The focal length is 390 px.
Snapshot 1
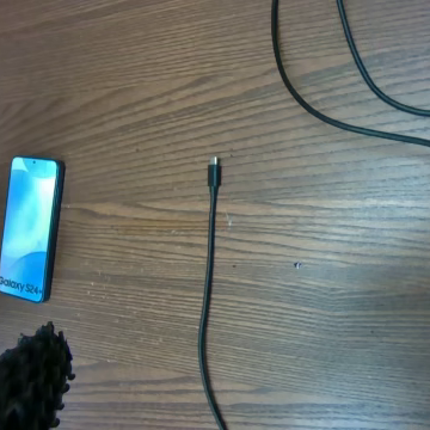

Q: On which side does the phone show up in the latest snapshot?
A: left
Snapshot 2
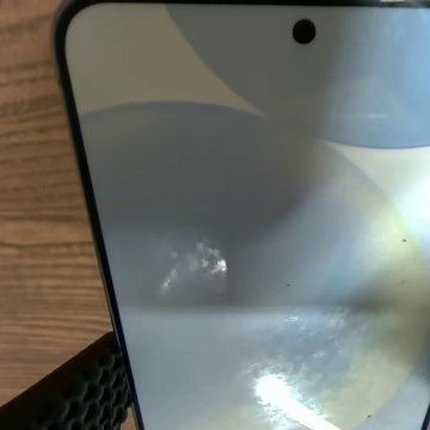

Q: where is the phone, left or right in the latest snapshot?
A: right
